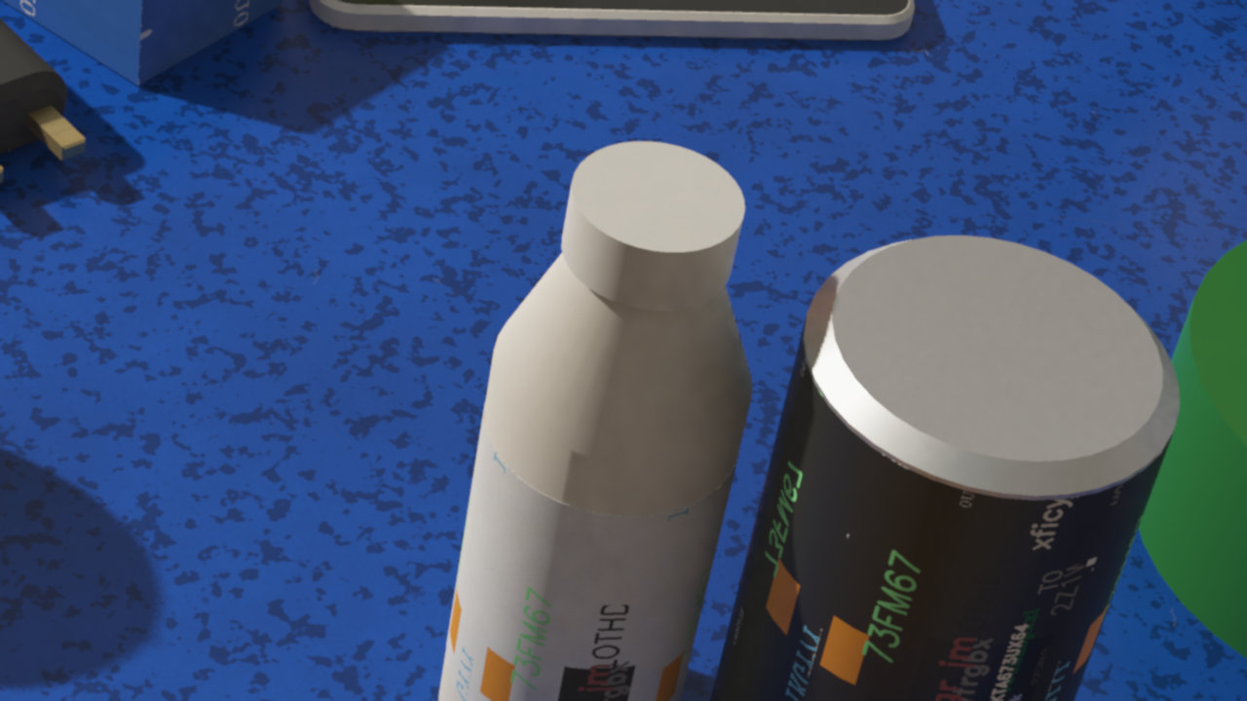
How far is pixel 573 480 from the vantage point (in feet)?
1.723

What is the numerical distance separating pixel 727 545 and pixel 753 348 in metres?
0.066

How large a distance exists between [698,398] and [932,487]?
4.9 cm

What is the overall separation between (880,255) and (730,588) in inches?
5.00

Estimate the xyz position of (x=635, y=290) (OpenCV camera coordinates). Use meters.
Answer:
(0.002, -0.010, 0.506)

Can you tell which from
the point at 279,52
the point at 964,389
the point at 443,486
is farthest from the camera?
the point at 279,52

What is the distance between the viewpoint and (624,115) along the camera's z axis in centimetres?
75.1

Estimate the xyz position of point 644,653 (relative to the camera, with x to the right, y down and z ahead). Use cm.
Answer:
(0.4, 5.7, 55.7)

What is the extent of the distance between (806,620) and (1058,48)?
314 mm

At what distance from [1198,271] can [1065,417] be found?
0.813 feet

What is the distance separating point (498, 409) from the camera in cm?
53.2

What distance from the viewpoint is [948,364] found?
0.507 m

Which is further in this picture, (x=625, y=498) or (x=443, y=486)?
(x=443, y=486)

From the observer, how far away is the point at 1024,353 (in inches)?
20.18

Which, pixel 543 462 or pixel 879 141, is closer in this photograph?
pixel 543 462

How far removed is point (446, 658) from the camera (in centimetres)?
58.4

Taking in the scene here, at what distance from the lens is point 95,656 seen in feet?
1.942

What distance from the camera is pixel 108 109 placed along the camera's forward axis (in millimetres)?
722

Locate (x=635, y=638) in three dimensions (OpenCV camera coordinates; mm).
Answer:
(2, 53, 553)

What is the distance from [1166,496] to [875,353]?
0.538 ft

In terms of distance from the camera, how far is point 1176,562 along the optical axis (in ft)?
2.126

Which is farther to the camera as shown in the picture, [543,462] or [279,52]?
[279,52]

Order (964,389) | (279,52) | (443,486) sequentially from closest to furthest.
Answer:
(964,389), (443,486), (279,52)
